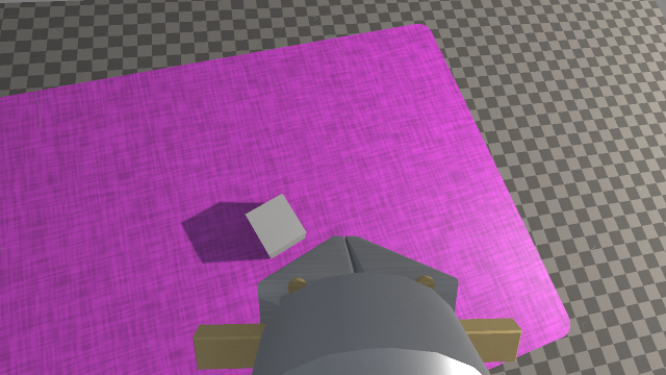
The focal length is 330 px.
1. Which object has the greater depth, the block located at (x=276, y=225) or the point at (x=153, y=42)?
The point at (x=153, y=42) sits farther back.
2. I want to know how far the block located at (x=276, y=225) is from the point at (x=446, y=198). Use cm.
Close to 15.3 cm.
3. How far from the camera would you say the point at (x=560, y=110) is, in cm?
Depth: 33.7 cm.
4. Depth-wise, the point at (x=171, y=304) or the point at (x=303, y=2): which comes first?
Closer: the point at (x=171, y=304)
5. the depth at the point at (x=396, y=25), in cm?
34.6 cm or so.
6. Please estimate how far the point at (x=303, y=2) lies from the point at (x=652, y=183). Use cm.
Close to 39.7 cm.
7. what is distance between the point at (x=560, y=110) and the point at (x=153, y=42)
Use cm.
Close to 40.9 cm.
